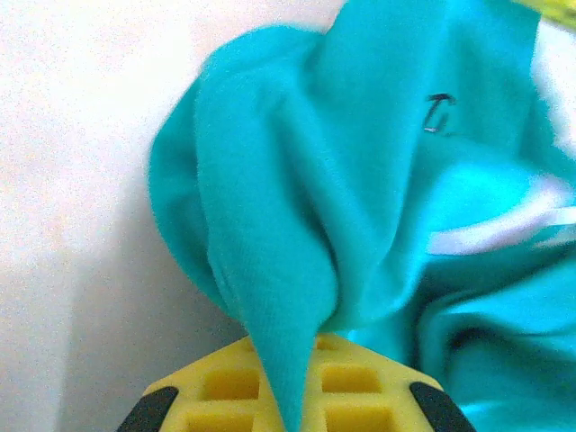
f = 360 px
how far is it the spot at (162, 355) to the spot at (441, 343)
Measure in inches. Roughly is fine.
4 inches

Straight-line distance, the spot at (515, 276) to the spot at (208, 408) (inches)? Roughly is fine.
4 inches

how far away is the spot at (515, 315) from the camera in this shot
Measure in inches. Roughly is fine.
4 inches

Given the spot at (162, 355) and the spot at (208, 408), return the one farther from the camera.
the spot at (162, 355)

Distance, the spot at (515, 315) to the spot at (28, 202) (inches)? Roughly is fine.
6 inches

